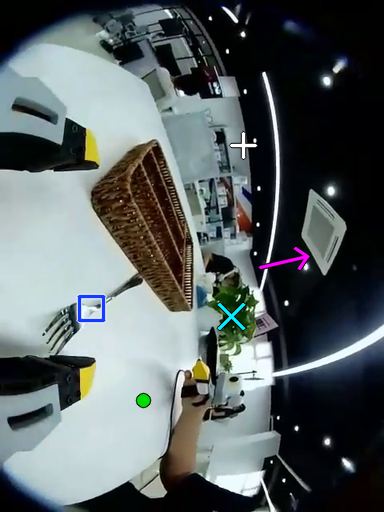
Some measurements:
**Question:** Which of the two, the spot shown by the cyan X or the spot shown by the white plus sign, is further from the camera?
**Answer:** spot shown by the white plus sign

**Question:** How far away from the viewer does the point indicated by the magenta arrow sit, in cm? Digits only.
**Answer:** 237

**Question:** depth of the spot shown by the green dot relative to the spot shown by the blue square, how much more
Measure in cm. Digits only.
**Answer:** 5

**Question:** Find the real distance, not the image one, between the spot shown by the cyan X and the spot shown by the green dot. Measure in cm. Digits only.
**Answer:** 60

